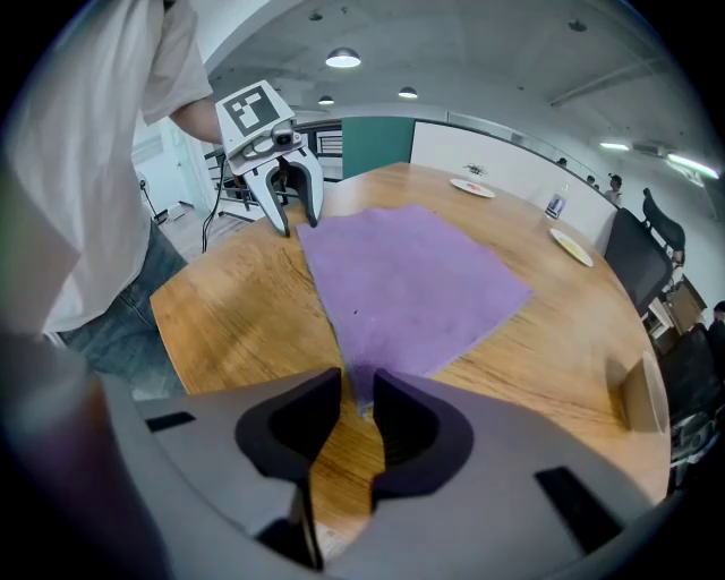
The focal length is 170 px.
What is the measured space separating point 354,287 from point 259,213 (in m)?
2.439

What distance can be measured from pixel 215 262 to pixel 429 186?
53.0 centimetres

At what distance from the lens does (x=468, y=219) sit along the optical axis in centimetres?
29.4

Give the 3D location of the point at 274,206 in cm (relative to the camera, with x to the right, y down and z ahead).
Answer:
(-11.0, -10.3, 19.4)

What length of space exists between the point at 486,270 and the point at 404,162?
0.777 m

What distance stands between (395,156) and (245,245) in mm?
881

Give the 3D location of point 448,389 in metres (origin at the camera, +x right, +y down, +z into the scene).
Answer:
(0.043, 0.050, 0.071)

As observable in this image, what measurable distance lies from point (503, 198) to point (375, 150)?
2.251ft

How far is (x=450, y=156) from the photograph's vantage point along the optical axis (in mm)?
596

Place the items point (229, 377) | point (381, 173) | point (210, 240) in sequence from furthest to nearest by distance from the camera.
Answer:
point (210, 240)
point (381, 173)
point (229, 377)

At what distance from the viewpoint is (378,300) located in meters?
0.152

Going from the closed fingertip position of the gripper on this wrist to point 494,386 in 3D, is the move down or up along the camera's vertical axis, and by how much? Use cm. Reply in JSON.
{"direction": "down", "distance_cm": 2.4}

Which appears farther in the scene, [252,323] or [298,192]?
[298,192]

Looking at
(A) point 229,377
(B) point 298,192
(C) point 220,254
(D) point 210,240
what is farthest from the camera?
(D) point 210,240

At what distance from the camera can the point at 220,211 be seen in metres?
2.146

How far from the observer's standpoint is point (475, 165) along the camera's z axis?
0.500 metres

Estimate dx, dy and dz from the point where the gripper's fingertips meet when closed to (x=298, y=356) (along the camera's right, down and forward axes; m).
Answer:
(-0.039, -0.001, 0.012)

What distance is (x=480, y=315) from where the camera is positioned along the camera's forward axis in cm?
14.3

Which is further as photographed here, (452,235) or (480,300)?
(452,235)

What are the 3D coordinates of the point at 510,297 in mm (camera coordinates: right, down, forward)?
(173, 12, 160)

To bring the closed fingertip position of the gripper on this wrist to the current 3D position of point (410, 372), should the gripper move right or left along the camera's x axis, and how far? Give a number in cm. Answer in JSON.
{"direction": "right", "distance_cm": 4.2}

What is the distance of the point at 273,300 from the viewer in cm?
15.3

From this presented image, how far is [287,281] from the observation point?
0.558 ft

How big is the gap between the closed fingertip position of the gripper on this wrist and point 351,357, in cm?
1.1

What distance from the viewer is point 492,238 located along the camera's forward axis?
0.249 meters

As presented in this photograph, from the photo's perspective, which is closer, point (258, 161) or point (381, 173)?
point (258, 161)

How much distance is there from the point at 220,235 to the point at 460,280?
2.596m
